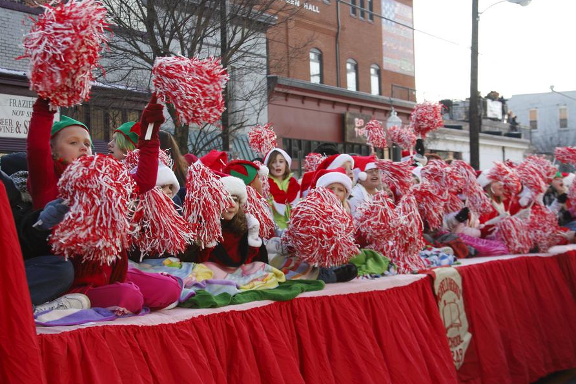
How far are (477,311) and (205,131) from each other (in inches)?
302

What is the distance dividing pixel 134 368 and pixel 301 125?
20713 millimetres

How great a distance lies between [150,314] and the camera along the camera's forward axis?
3.18 meters

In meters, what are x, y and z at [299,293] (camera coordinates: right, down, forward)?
(0.06, 0.57, 3.95)

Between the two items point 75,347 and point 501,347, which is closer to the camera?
point 75,347

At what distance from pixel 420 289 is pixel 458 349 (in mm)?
597

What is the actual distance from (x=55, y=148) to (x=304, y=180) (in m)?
3.06

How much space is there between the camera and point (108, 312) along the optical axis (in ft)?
9.94

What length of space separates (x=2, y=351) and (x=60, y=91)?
970 millimetres

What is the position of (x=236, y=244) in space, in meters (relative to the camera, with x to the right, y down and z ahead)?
(-0.31, 0.31, 4.21)

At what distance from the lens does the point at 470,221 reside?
23.3ft

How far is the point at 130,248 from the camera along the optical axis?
368 cm

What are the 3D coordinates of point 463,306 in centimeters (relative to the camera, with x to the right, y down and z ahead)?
(134, 88, 545)

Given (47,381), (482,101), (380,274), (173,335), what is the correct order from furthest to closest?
1. (482,101)
2. (380,274)
3. (173,335)
4. (47,381)

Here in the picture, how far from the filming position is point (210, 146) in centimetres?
1440

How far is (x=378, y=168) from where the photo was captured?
5.64m

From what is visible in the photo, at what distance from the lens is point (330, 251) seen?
166 inches

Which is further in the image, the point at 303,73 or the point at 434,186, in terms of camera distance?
the point at 303,73

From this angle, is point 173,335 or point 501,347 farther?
point 501,347

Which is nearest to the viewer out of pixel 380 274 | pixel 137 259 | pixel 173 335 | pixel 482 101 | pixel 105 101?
pixel 173 335

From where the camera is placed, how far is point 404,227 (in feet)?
16.4

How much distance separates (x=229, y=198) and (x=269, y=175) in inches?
108

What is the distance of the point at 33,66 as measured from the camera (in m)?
2.58
